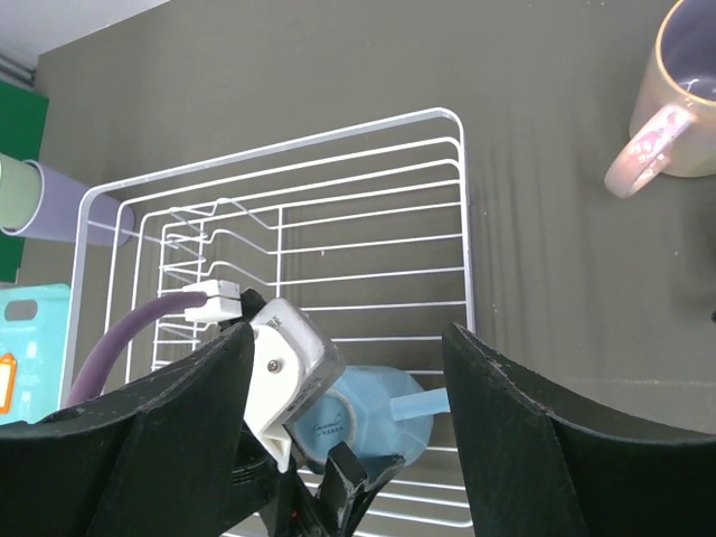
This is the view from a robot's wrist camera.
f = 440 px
If the picture were rotated 90 degrees to the left, would the light blue cup @ (x=375, y=420) sit above or below the pinkish mug @ (x=677, y=101)?

below

After spinning the image a half circle, would the pinkish mug @ (x=677, y=101) lie left or right of centre?

left

